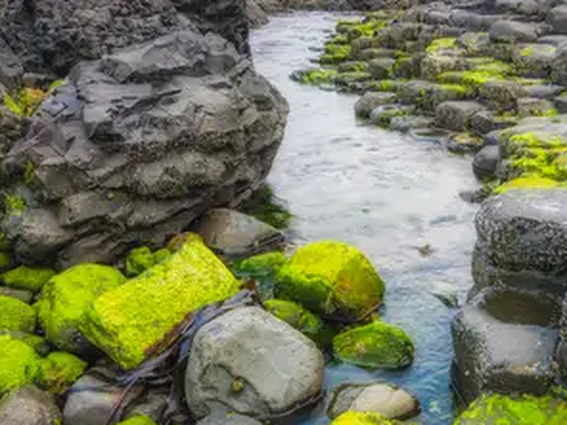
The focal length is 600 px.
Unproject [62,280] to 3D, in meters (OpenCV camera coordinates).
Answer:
(-1.91, 0.62, 6.02)

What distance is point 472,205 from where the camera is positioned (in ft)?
28.0

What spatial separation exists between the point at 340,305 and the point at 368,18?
28.7m

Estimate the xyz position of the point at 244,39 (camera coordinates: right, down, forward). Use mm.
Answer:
(-951, -4865, 17491)

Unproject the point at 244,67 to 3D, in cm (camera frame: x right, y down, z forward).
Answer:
(-48, -207, 891)

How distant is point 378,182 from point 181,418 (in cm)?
617

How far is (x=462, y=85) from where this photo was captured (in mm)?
13018

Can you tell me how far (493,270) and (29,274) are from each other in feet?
15.6

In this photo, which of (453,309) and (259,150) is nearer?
(453,309)

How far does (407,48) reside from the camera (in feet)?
65.2

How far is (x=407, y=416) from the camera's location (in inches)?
173

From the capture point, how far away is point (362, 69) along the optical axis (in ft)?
64.8

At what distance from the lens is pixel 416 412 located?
14.6 ft

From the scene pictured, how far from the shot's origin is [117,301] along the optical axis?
5.25 meters

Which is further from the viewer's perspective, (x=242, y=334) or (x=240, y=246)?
(x=240, y=246)

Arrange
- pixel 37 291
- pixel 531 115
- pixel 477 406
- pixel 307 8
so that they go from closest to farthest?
pixel 477 406
pixel 37 291
pixel 531 115
pixel 307 8

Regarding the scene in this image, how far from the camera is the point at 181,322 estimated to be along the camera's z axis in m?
5.27

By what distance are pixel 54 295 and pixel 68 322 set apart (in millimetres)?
427

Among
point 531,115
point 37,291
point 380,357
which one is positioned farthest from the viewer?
point 531,115

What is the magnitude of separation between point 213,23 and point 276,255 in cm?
1026

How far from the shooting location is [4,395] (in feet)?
16.2

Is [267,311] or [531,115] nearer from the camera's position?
[267,311]

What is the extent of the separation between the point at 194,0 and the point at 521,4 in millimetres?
9617
